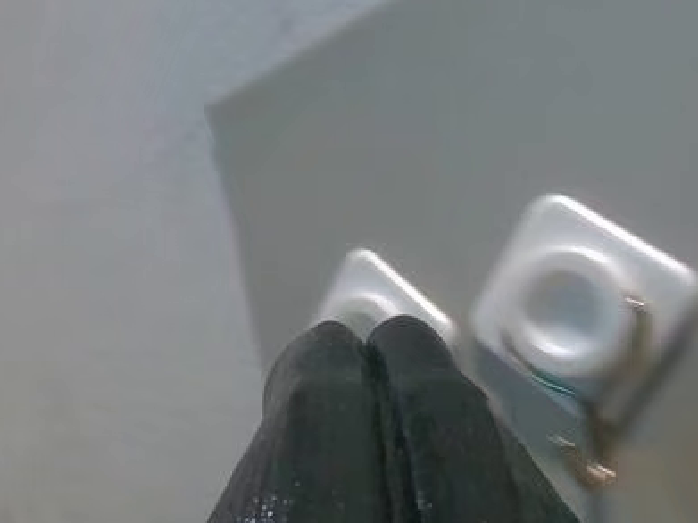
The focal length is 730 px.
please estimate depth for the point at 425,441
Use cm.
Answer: 6.7 cm.
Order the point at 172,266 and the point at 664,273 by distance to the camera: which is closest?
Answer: The point at 664,273.
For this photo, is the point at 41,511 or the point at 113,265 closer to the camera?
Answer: The point at 113,265.
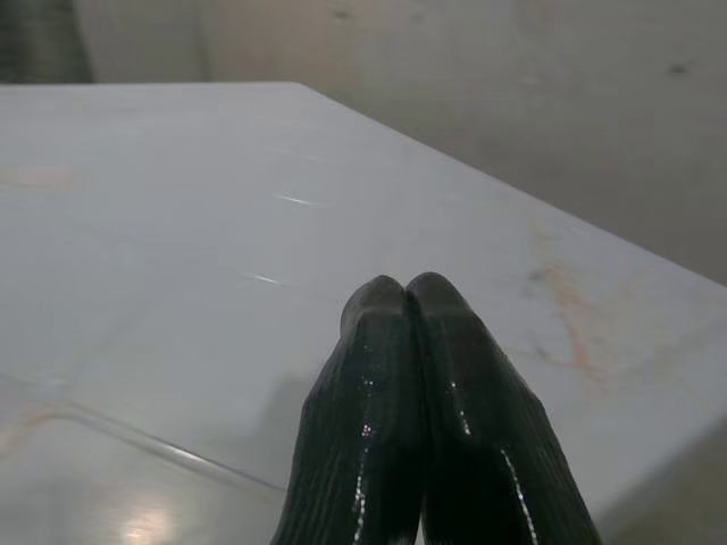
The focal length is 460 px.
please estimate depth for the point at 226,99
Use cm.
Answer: 80.0 cm.
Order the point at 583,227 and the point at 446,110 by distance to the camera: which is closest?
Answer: The point at 583,227.
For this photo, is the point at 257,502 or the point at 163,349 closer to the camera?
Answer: The point at 257,502.
